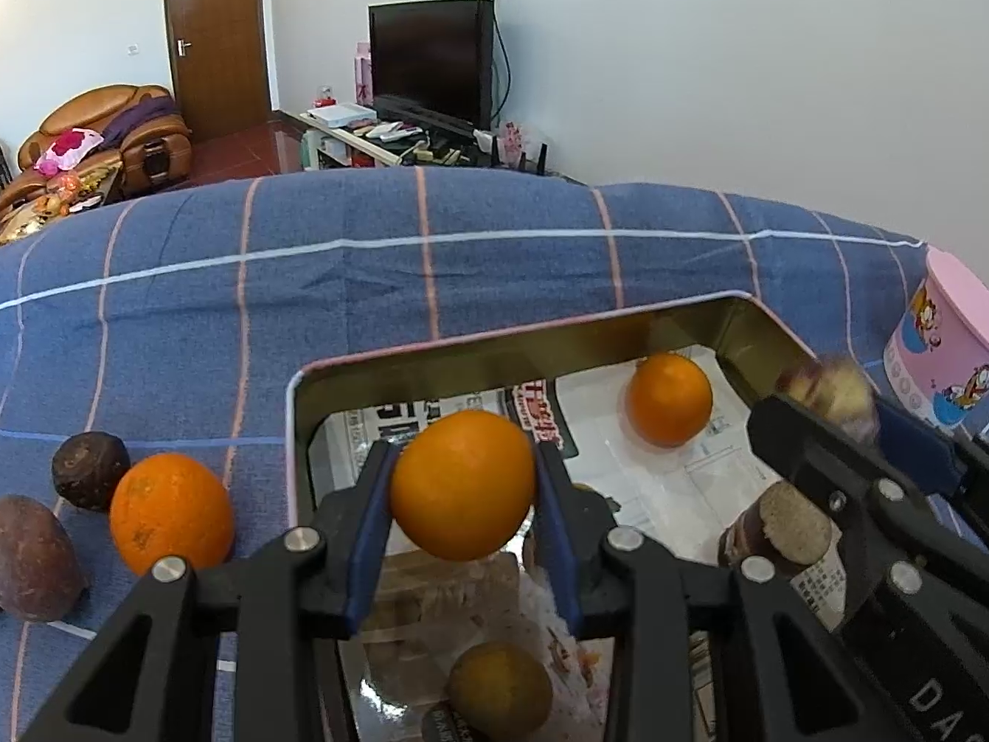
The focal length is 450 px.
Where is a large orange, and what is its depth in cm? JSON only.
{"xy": [464, 479], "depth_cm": 9.7}
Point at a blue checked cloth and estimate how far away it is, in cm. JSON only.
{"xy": [161, 323], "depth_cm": 18.9}
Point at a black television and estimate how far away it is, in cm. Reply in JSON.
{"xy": [431, 50], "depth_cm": 135.4}
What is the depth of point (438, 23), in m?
1.258
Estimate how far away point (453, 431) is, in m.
0.106
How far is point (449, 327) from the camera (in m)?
0.202
